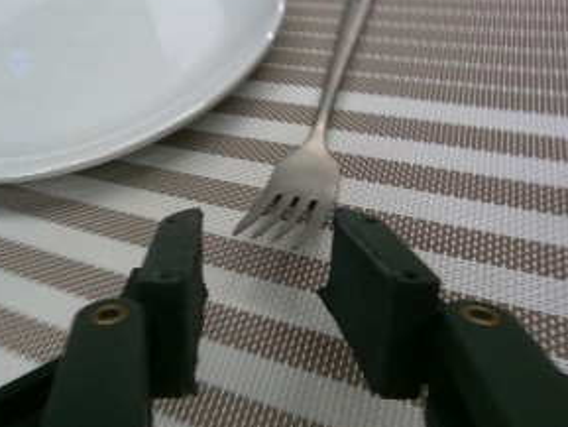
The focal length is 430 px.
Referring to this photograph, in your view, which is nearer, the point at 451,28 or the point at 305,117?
the point at 305,117

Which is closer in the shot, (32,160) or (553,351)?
(553,351)

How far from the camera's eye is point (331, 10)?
0.215 meters

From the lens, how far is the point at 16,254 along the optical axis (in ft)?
0.459

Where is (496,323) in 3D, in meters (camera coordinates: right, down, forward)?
(0.033, 0.017, 0.070)

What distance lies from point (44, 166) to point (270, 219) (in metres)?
0.080

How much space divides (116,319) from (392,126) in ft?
0.426

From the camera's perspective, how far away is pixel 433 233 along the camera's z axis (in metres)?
0.138

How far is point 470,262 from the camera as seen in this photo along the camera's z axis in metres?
0.131

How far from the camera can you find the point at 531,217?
139 mm

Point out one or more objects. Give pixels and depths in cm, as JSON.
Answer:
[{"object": "woven striped mat", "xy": [447, 191], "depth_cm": 14.7}, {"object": "round glossy white plate", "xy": [59, 73], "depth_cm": 19.6}]

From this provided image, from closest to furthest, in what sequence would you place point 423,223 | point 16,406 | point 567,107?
point 16,406 → point 423,223 → point 567,107

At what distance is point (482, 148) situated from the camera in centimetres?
15.6

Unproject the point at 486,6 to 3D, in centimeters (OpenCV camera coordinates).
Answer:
(9.1, -9.4, 20.7)

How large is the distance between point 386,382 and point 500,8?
19.3 cm

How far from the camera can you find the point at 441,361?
7.2cm

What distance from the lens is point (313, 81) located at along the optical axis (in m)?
0.184

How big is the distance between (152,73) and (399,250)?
0.504 ft
